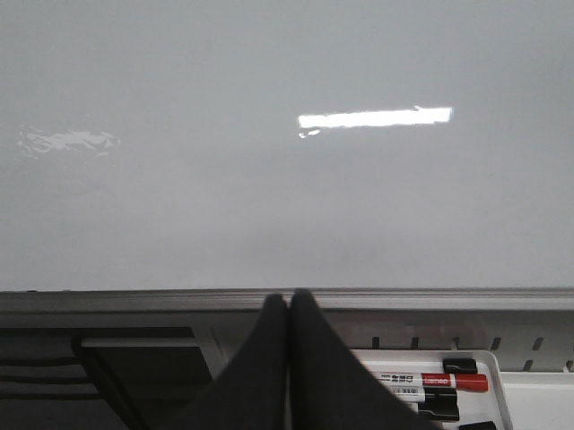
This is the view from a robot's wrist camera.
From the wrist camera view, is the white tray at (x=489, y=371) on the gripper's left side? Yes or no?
No
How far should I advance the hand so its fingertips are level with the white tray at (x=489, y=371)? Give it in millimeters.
259
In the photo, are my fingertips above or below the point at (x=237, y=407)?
Above
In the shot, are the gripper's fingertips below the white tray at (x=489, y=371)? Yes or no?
No
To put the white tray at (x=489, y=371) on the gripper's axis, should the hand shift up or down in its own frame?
down
